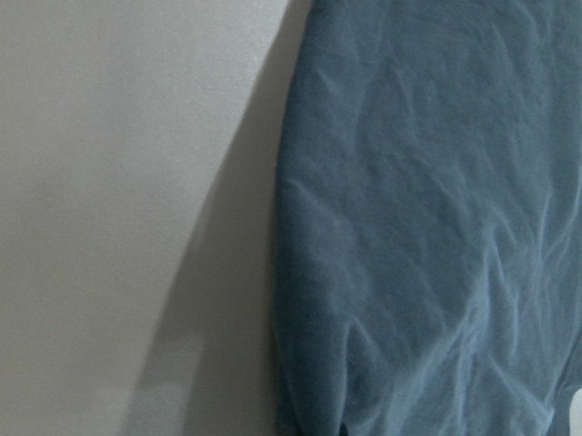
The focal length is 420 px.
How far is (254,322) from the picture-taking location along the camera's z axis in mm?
173

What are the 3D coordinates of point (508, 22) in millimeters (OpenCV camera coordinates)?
(134, -123, 260)

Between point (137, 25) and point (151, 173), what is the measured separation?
49mm

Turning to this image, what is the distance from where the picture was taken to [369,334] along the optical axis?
18.7 centimetres

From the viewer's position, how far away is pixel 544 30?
0.285 metres

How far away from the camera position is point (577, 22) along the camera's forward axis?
0.312 metres

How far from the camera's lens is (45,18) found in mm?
125

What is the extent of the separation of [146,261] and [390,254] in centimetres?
11.3

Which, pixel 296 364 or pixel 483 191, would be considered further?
pixel 483 191

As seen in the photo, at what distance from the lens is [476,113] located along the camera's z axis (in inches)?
9.72

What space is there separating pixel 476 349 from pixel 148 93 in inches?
8.92

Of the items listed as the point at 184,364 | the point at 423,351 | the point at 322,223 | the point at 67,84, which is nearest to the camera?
the point at 67,84

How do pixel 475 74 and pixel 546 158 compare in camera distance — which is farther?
pixel 546 158

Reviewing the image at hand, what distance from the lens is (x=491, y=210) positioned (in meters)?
0.254

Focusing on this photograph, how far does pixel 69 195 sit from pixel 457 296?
0.187m

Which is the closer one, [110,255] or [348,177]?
[110,255]

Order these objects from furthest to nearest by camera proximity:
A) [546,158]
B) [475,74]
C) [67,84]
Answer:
[546,158]
[475,74]
[67,84]

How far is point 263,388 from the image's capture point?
17.8 centimetres

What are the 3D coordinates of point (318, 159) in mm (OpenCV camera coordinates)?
(12, -26, 179)

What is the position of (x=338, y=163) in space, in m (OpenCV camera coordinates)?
(0.021, -0.025, 0.185)

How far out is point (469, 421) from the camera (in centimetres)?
26.3

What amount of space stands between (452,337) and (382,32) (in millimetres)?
156
